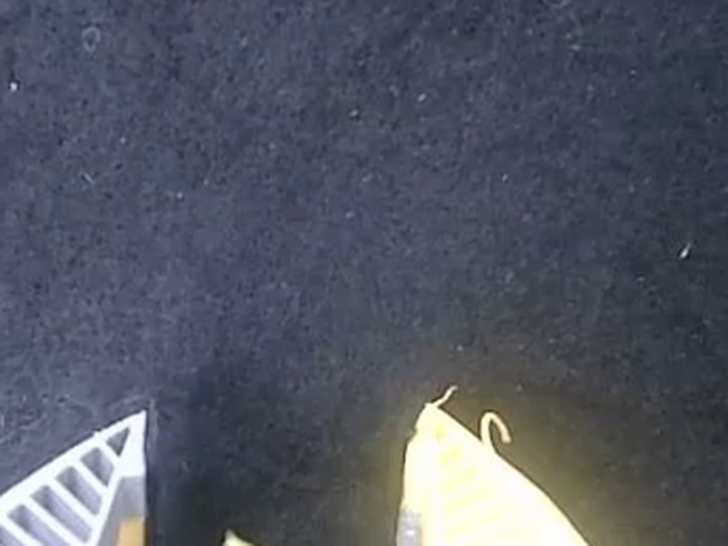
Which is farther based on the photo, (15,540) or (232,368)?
(232,368)

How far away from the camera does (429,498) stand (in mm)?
110

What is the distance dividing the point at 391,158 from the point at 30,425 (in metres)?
0.07

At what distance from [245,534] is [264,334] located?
29 millimetres

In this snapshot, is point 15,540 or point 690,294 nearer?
point 15,540

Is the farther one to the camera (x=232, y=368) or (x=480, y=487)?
(x=232, y=368)

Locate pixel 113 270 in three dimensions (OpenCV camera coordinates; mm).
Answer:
(-37, 0, 140)

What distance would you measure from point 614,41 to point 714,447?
6.1 cm

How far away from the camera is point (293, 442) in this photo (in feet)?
0.46

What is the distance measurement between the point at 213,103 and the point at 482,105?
0.04 meters

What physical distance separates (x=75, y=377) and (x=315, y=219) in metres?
0.04

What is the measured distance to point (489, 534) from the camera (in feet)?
0.34

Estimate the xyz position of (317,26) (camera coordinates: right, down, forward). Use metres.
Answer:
(-0.007, -0.037, 0.146)

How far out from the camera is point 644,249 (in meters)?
0.15

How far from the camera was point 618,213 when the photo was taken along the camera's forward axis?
0.487ft

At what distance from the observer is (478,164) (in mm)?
147

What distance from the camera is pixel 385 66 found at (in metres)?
0.15

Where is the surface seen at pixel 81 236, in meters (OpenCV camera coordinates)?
(-0.042, -0.005, 0.140)

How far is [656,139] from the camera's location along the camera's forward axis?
5.89 inches

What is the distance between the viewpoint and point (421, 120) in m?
0.15
